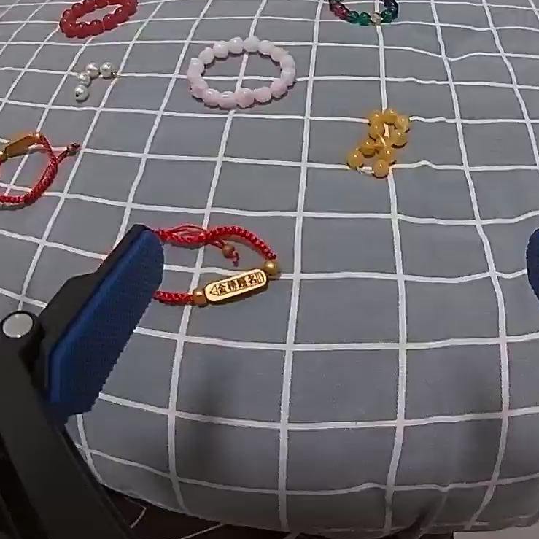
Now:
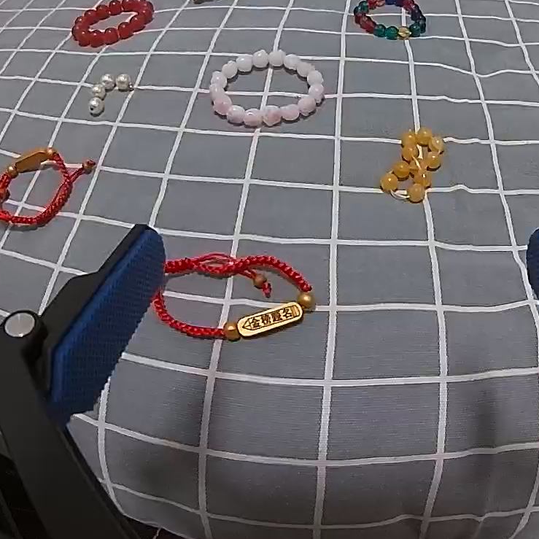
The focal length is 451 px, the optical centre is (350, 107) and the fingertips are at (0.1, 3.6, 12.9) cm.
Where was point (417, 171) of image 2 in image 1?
[382, 148]
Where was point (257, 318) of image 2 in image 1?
[224, 284]
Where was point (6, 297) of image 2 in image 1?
out of view
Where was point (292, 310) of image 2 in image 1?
[256, 277]
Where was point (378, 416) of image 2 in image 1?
[339, 380]
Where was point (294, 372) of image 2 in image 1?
[258, 336]
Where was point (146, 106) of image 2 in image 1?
[128, 91]
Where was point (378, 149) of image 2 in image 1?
[346, 128]
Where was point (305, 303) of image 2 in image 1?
[270, 271]
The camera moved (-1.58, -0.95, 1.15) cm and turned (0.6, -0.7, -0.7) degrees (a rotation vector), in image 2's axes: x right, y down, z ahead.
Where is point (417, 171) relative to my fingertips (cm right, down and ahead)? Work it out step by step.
Same point in image 1: (382, 148)
Lens distortion: small
Without the rotation = (382, 148) rotated by (-0.6, 0.7, 0.7) degrees = (387, 153)
Parallax in x = 387 − 417 = -30 px
Pixels from centre = 387 − 350 = 37 px
Depth = (focal length × move right − pixels from centre × move ahead) / parallax = (451 × (-1.58) − 37 × 1.15) / (-30) = (-712.58 − 42.55) / (-30) = -755.13 / (-30) = 25.2 cm
Right of the camera = (x − centre x) × depth / focal length = (417 − 350) × 25.2 / 451 = 3.7 cm
Down from the camera = (y − centre y) × depth / focal length = (171 − 107) × 25.2 / 451 = 3.6 cm
Offset = (right, down, depth) − fingertips = (3.7, 3.6, 25.2) − (0.1, 3.6, 12.9) = (3.6, 0.0, 12.3) cm
Between the fingers? no
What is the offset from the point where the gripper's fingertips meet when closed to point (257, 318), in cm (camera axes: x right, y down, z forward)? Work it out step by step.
Same point in image 1: (224, 284)
Lens distortion: too large to triangulate
Depth ≈ 17.6 cm
Right of the camera ≈ -4.0 cm
Down from the camera ≈ 9.1 cm
Offset = (right, down, depth) − fingertips = (-4.0, 9.1, 17.6) − (0.1, 3.6, 12.9) = (-4.1, 5.5, 4.7) cm
Between the fingers? no
